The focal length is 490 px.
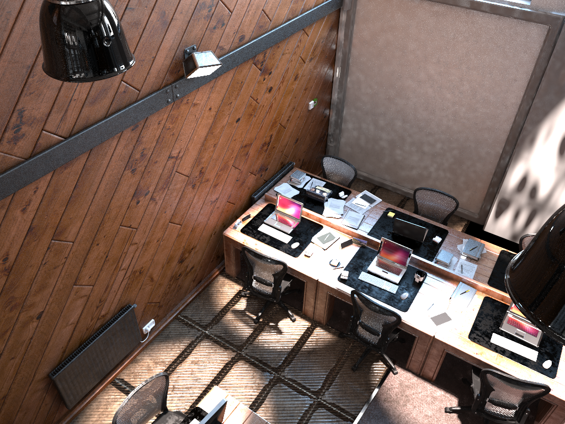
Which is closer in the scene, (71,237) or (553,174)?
(71,237)

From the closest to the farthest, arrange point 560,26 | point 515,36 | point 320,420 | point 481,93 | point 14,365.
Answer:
point 14,365
point 320,420
point 560,26
point 515,36
point 481,93

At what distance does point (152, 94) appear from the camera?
4.26 meters

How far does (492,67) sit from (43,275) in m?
5.63

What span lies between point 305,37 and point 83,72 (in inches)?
174

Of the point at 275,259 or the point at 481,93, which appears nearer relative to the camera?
the point at 275,259

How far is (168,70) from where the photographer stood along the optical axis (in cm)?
439

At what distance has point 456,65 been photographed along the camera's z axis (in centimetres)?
644

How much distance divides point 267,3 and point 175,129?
5.80ft

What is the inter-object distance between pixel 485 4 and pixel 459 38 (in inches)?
20.5

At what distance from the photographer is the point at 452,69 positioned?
650cm

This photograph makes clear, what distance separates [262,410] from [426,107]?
15.2 feet

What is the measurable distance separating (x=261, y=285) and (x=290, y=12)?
3235mm

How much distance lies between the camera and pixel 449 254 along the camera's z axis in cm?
578

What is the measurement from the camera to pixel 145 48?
4.05 meters

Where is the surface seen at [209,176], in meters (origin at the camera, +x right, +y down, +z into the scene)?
(-0.83, -0.41, 5.59)

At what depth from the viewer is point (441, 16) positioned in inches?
245

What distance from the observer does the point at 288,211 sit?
20.7ft

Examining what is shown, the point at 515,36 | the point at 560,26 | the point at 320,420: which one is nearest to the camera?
the point at 320,420

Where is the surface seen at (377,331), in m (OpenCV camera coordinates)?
(1.00, 1.26, 5.16)

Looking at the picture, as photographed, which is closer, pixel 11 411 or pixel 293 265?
pixel 11 411

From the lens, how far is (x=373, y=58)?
7031 millimetres

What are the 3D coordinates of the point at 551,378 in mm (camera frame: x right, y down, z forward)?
(2573, 1592, 4681)
